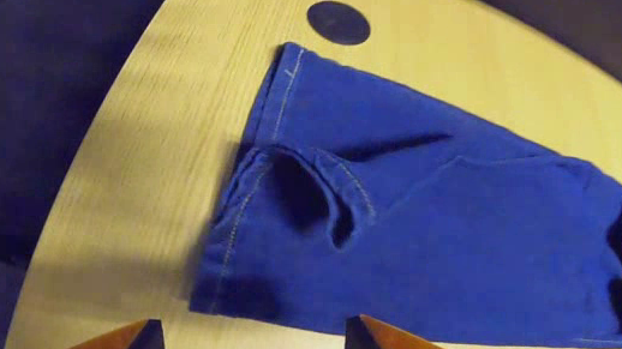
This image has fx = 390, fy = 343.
The picture puts pixel x=557, y=299 at a depth of 10 inches.
The camera sees pixel x=326, y=331 at a depth of 8 inches.
The picture puts pixel x=563, y=131 at a depth of 13 inches.
From the lens, pixel x=84, y=55 is about 11 inches away.
Measured from the camera, pixel x=478, y=257 is 10 inches away.
In this image, the depth of pixel x=417, y=318 is roughly 9 inches.
Measured from the camera, pixel x=450, y=340 is 9 inches away.
